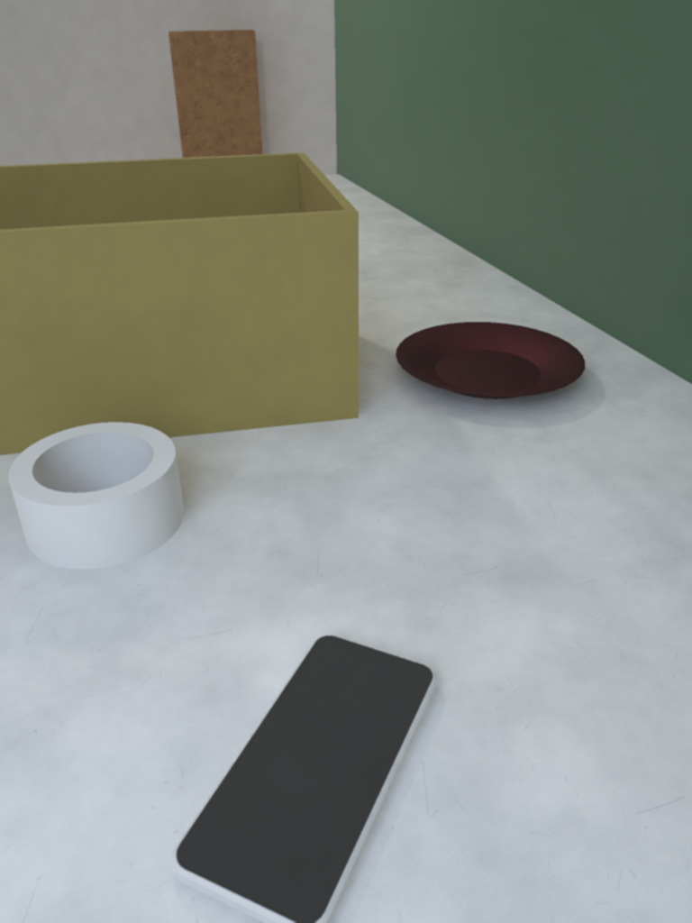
Which one's nearer, point (x=17, y=555) or the plate near (x=490, y=360)?
Point (x=17, y=555)
How far are point (x=194, y=424) and the plate near (x=490, y=360) from each other, in m? Round it.
Roughly 0.30 metres
Depth of point (x=230, y=795) from the viewer, in m? Round it.
Roughly 0.33 metres
Camera-to-point (x=118, y=480) range, in m? Round it.
Roughly 0.54 metres
Which is nearest the camera out of point (x=644, y=320) and point (x=194, y=424)?
Point (x=194, y=424)
Okay, point (x=312, y=154) versus point (x=180, y=271): which one's closer to the camera?
Point (x=180, y=271)
how far is point (x=644, y=320) from point (x=118, y=480) in real life
In m, please. Round it.
Roughly 0.52 metres
